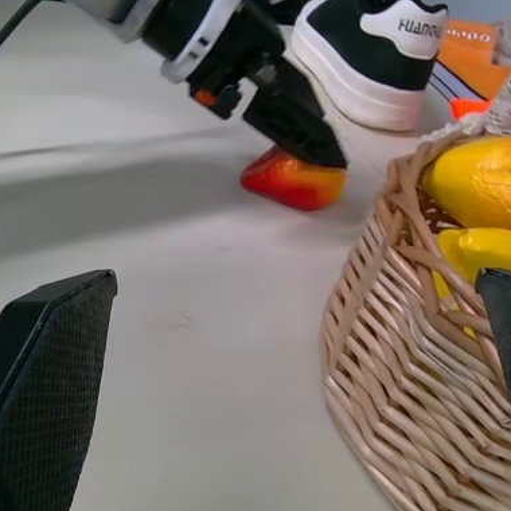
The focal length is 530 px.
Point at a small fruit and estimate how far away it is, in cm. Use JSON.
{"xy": [279, 176], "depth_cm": 34.6}
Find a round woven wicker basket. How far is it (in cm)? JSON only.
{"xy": [417, 394], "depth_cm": 19.3}
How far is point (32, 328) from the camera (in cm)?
7.1
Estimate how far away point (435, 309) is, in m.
0.180
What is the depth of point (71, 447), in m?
0.076
